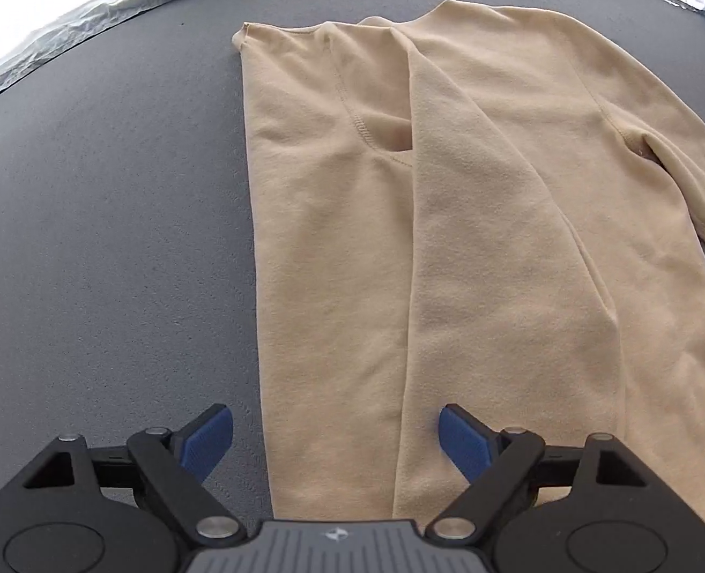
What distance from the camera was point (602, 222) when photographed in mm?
194

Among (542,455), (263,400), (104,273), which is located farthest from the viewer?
(104,273)

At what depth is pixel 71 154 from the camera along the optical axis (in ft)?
0.838

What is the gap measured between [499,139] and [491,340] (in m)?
0.106

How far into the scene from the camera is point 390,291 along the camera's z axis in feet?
0.579

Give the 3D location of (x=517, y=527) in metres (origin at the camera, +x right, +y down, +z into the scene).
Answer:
(0.029, 0.041, 0.056)

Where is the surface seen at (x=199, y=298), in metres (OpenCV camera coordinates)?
(-0.080, 0.005, 0.198)

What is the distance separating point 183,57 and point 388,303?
0.938ft

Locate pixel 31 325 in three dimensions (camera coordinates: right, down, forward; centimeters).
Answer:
(-21.3, 2.1, 20.1)

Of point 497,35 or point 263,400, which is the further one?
point 497,35

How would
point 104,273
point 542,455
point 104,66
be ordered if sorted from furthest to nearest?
point 104,66 > point 104,273 > point 542,455

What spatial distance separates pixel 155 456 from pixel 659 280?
0.248 meters

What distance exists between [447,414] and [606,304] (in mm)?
102

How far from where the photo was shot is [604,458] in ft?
0.260

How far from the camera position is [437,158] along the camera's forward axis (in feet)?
0.583

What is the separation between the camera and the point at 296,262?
18.0 centimetres

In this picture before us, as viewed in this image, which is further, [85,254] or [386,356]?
[85,254]

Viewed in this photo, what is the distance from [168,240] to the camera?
0.698ft

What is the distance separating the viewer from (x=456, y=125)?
18.5 cm

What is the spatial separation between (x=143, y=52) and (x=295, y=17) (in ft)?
0.494

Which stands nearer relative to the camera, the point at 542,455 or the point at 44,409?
the point at 542,455

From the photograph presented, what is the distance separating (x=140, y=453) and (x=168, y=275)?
5.61 inches

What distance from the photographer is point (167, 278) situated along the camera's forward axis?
20.3 cm
